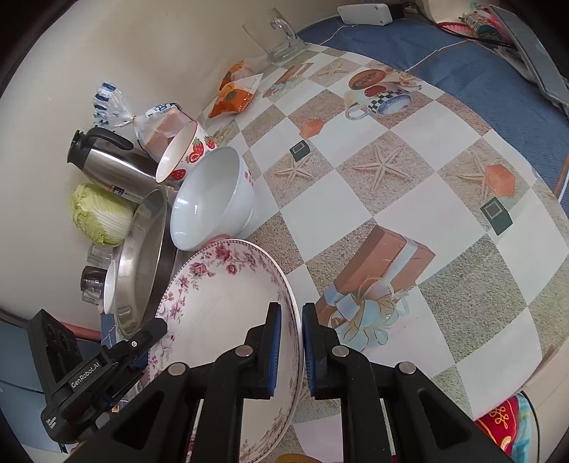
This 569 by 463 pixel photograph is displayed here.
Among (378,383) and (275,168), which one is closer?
(378,383)

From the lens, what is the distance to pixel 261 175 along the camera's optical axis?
0.237 m

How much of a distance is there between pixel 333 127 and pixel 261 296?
0.180m

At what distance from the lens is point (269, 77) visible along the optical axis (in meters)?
0.312

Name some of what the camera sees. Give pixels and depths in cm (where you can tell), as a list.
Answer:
- cabbage (100, 214)
- white bowl (213, 202): 24.3 cm
- glass mug (281, 39)
- orange snack packet (234, 96): 28.8 cm
- checkered tablecloth (409, 177): 14.5 cm
- large steel basin (142, 263): 32.0 cm

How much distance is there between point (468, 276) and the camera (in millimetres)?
106

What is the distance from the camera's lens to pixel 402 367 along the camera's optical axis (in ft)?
0.215

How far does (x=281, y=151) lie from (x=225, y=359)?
0.719ft

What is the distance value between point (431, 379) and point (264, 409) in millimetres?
111

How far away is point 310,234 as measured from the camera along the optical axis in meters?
0.182

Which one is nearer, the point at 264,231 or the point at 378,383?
the point at 378,383

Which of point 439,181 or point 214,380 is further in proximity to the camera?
point 439,181

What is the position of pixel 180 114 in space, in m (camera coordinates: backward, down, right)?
(-0.331, -0.270, -0.212)

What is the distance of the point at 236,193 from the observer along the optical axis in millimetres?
166

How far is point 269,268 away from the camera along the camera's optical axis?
0.472ft

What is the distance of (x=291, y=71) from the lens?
0.922ft

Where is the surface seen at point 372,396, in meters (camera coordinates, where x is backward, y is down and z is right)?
(-0.053, 0.045, 0.026)

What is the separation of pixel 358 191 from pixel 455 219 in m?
0.081
